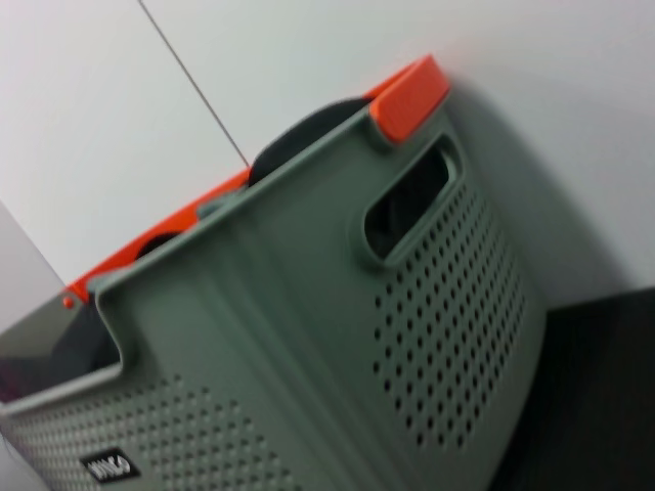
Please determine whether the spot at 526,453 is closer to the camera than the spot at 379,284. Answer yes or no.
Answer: no
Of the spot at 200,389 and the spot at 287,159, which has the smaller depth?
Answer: the spot at 200,389
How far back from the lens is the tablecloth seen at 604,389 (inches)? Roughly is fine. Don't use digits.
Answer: thirteen inches
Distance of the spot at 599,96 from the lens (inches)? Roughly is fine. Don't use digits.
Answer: fourteen inches
